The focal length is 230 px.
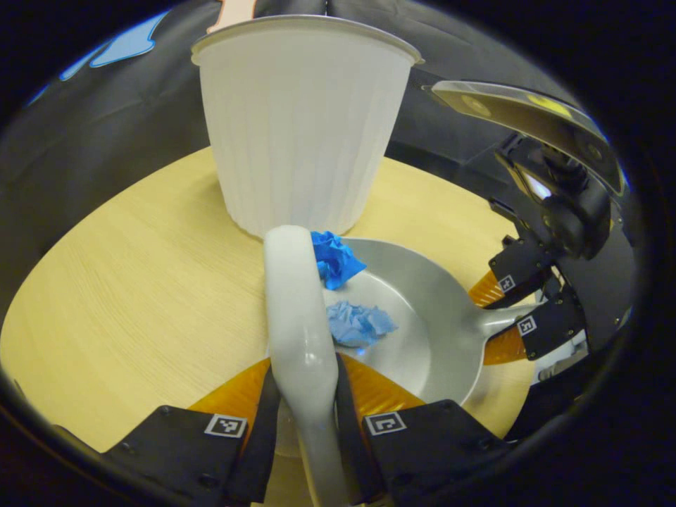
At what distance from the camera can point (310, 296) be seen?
13.7cm

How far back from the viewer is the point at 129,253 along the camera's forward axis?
251mm

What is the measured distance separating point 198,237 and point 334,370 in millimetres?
309

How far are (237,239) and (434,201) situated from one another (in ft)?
1.459

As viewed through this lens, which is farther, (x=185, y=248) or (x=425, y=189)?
(x=425, y=189)

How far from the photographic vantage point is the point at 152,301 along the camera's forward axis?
0.215 meters

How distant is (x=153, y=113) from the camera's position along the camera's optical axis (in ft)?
0.900

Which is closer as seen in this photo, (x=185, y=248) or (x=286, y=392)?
(x=286, y=392)

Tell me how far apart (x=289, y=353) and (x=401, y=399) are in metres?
0.068

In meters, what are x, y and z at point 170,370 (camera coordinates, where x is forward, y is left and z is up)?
(0.165, 0.178, -0.150)

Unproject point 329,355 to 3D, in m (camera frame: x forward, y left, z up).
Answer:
(0.116, 0.003, -0.065)

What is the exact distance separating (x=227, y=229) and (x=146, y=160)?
1.133 feet

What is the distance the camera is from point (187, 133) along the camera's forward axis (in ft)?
1.328

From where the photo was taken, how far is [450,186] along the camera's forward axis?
1.937 feet

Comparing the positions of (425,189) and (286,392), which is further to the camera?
(425,189)

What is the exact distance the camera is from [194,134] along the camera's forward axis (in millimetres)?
430

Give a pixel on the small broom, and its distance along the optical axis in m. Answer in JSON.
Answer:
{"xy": [294, 296], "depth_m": 0.134}

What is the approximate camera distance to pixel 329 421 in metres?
0.094
